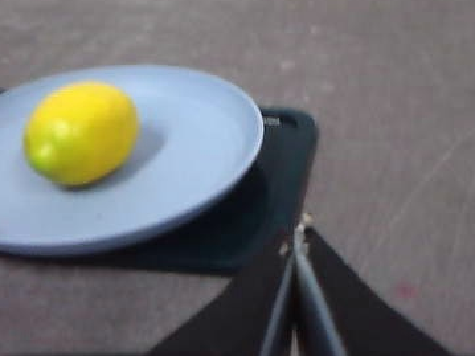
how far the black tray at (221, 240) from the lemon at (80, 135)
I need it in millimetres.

About 97 mm, straight-line.

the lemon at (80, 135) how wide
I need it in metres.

That'd be about 0.068 m.

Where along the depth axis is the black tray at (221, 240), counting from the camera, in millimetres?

318 mm from the camera.

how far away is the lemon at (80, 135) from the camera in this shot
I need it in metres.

Somewhere near 0.327 m.

